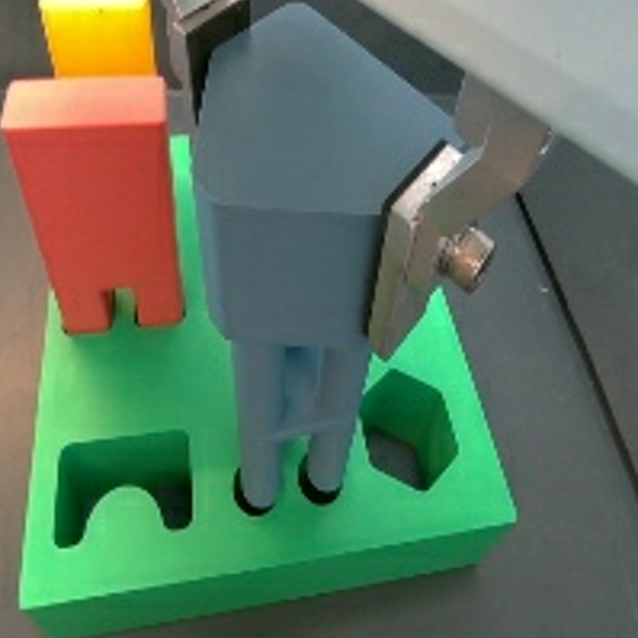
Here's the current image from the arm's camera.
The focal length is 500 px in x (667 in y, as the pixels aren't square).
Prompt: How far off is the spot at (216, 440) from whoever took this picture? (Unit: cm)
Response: 24.3 cm.

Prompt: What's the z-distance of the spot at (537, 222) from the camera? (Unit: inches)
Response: 16.5 in.

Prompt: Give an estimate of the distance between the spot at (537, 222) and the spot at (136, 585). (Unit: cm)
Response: 36.0 cm.

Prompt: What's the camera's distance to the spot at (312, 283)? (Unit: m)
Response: 0.136 m.

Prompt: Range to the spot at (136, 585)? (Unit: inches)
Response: 8.1 in.

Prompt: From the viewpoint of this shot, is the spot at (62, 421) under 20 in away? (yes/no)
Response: Yes.

